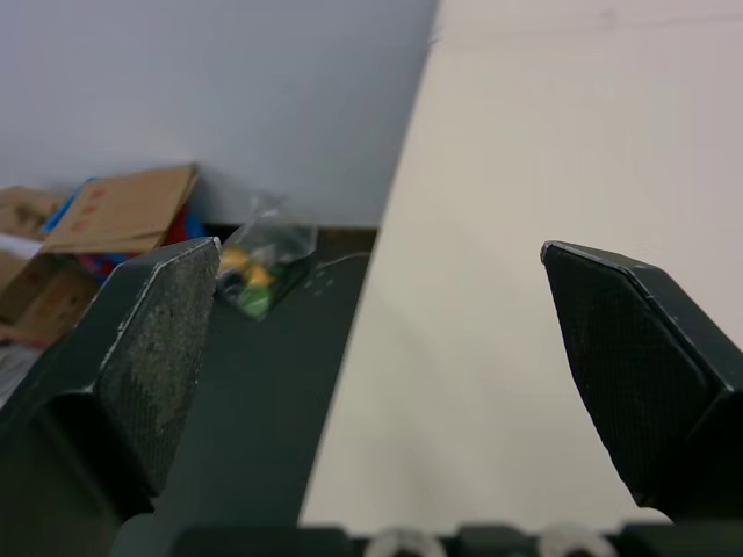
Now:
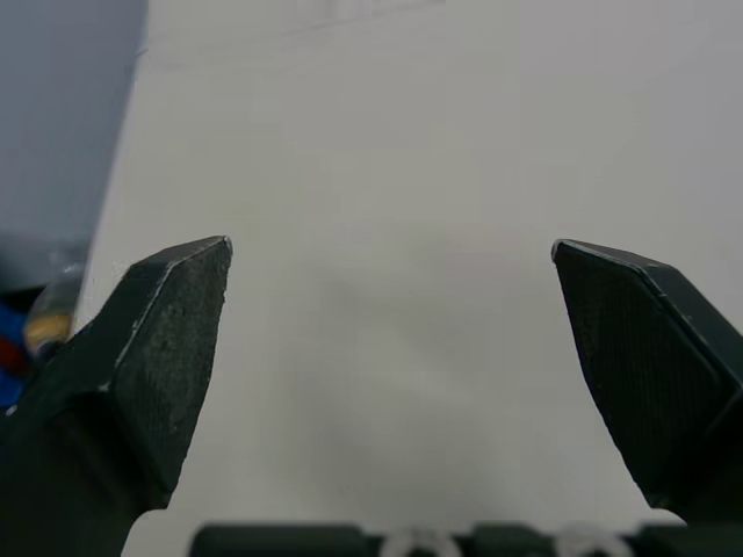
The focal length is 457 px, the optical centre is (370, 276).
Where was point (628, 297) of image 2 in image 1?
on the gripper
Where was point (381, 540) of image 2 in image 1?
on the gripper
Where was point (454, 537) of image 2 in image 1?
on the gripper
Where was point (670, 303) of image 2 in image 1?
on the gripper
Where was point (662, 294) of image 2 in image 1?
on the gripper
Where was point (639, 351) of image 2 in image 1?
on the gripper
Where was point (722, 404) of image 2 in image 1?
on the gripper
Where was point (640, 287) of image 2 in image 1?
on the gripper
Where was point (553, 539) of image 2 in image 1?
on the gripper
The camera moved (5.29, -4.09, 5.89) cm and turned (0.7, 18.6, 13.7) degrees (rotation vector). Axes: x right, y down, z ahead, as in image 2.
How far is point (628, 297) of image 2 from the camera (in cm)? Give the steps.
Same point in image 1: it moves with the camera, so can't triangulate
Depth by eye ≈ 7.3 cm
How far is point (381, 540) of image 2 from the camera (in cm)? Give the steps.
Same point in image 1: it moves with the camera, so can't triangulate
Depth by eye ≈ 5.2 cm
